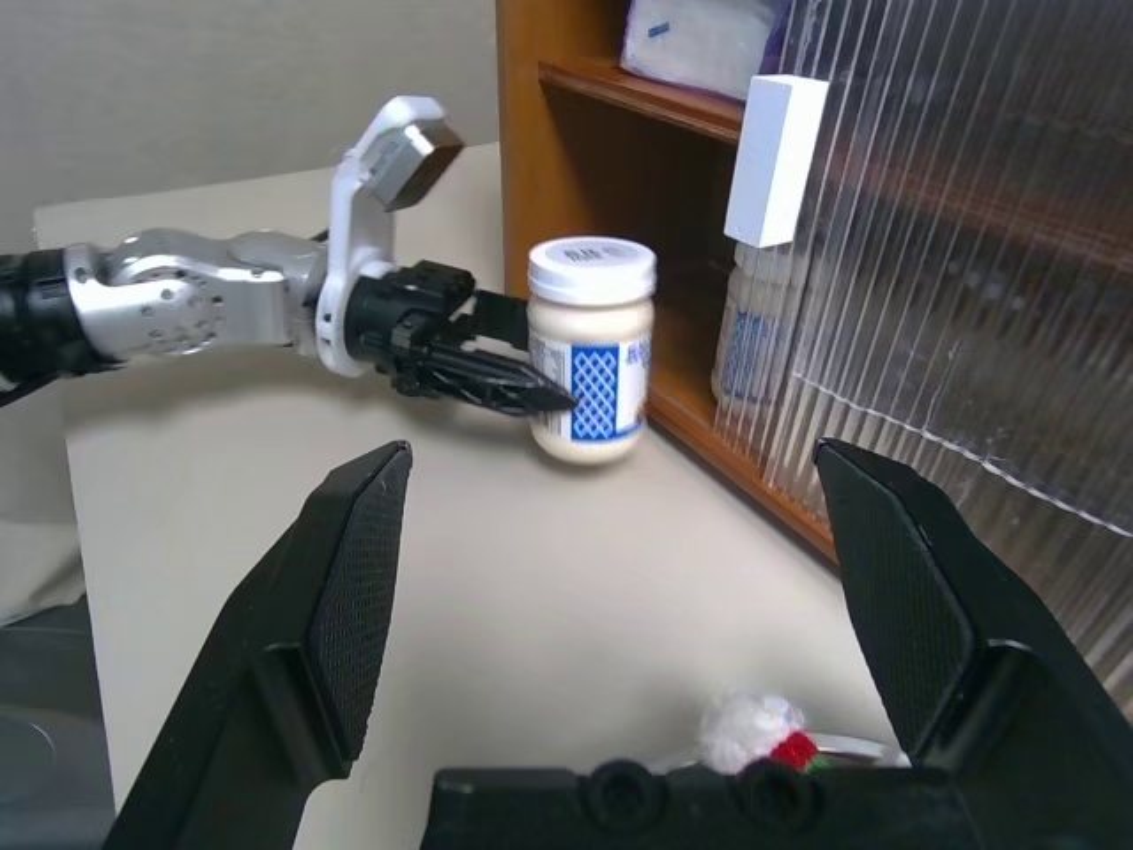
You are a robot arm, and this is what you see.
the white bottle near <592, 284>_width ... 5.1cm
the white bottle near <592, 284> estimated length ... 10.2cm
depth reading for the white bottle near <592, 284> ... 28.2cm
